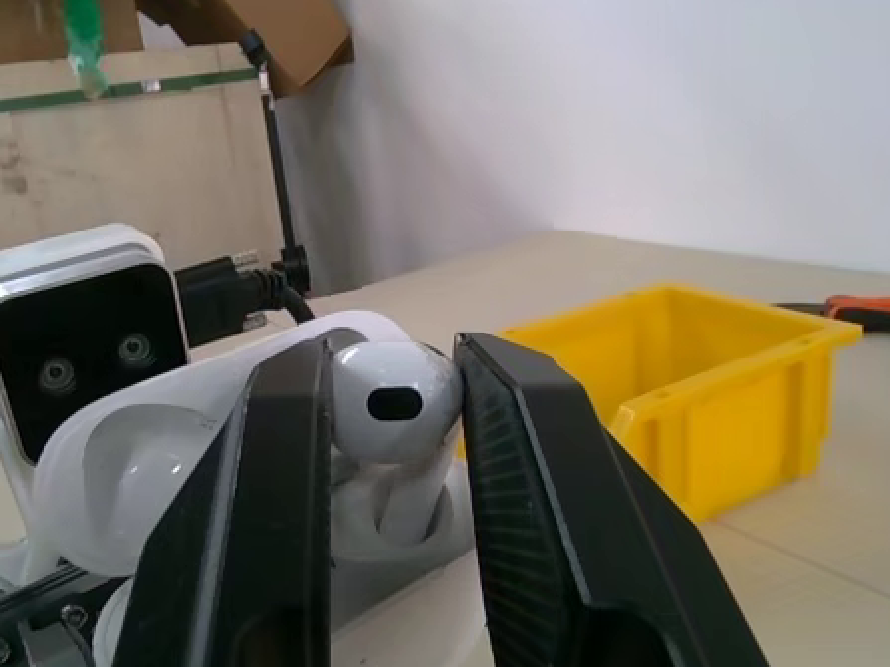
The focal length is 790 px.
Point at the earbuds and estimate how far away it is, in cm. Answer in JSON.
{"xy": [395, 403], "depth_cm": 9.1}
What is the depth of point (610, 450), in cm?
7.0
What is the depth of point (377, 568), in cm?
9.9
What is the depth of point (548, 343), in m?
0.446
